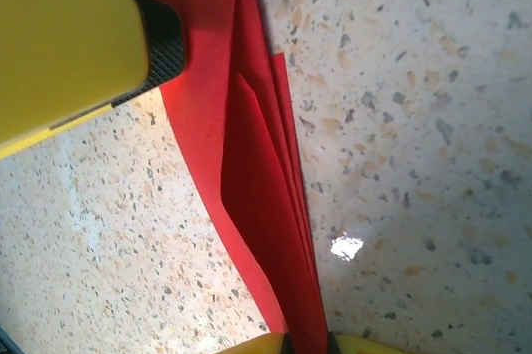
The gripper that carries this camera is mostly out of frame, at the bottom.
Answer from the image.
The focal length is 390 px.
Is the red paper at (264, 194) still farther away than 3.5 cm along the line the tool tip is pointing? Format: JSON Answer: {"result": false}
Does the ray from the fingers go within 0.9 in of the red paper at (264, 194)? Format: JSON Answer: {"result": false}
